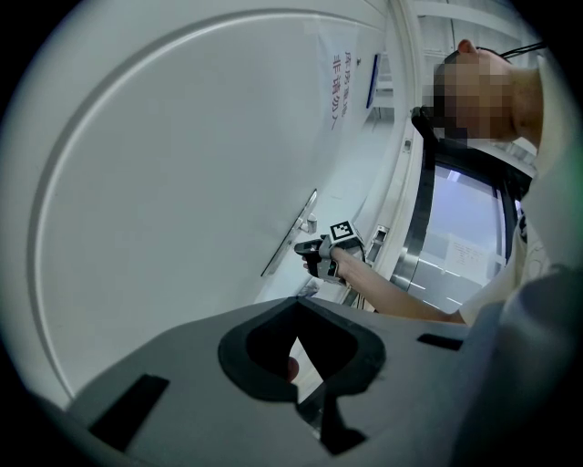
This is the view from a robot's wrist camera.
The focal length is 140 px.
### Is the surface at (364, 238) at a shallower depth than the surface at (209, 205)? Reply YES or NO.
NO

### Relative to the surface at (395, 175), how far back does the surface at (339, 207) sit? Report lengths in centimetres.
Around 40.0 cm deeper.

### What's the z-distance of the surface at (391, 236) from the camera? Report lengths in centimetres.
It's roughly 40.7 cm from the lens.

### What is the distance between the camera and the surface at (352, 276)? Report lengths in centimetres.
It's roughly 30.6 cm from the lens.

### Taking depth into account, what's the distance between the surface at (391, 236) and the surface at (352, 276)? Report lengths in centimetres.
roughly 23.3 cm

### Compute the depth of the surface at (200, 303) in camera coordinates. Report lengths in centimetres.
Estimated at 21.2 cm.

